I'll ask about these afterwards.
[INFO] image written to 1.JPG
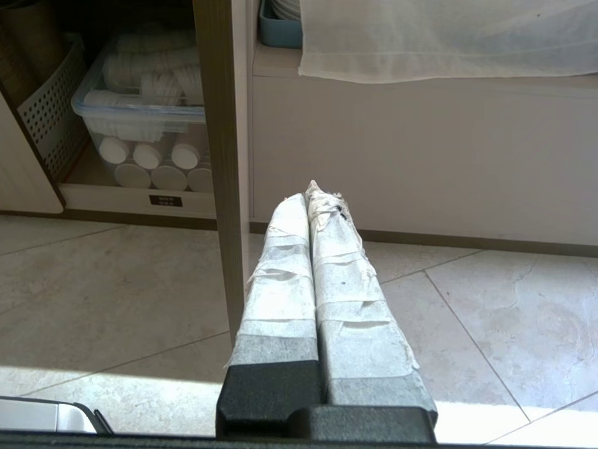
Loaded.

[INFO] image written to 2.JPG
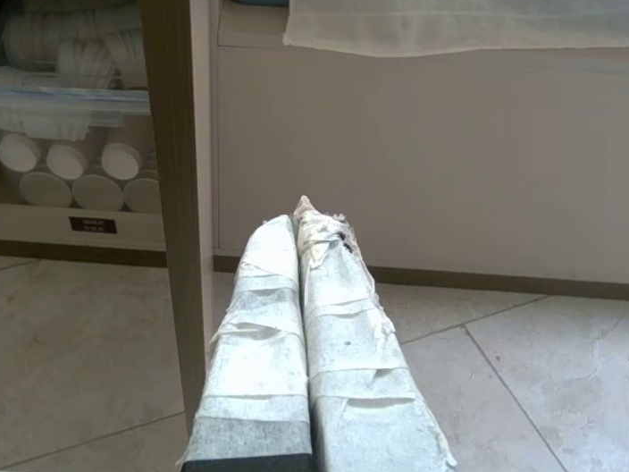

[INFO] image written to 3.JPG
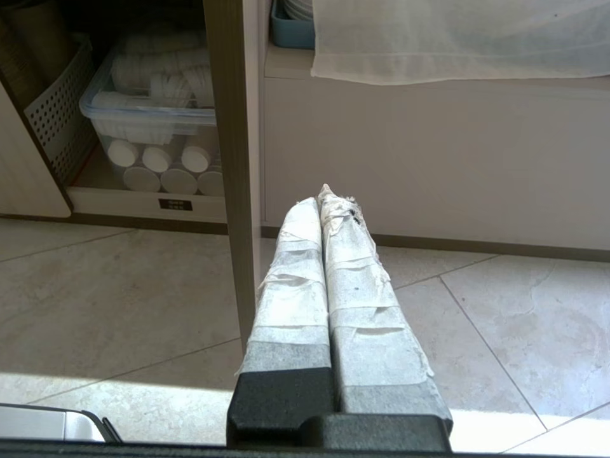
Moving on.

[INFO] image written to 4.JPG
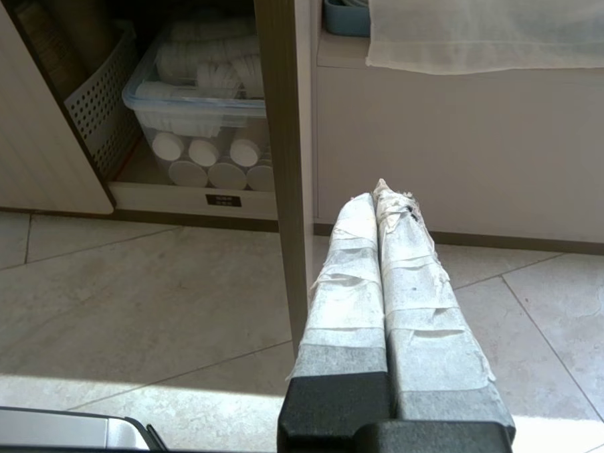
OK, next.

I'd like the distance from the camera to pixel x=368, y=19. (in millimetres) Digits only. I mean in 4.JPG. 614
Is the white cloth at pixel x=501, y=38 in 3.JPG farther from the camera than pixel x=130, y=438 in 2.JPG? No
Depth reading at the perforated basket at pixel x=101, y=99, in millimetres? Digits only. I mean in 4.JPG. 909
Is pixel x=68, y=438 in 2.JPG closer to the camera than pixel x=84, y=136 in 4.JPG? Yes
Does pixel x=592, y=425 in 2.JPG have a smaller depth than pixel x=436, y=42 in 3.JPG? No
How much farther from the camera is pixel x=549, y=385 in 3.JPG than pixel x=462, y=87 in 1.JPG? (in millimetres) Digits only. 110
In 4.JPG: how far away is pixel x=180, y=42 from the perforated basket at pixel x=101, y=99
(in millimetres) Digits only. 199
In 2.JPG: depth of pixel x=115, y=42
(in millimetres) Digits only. 830
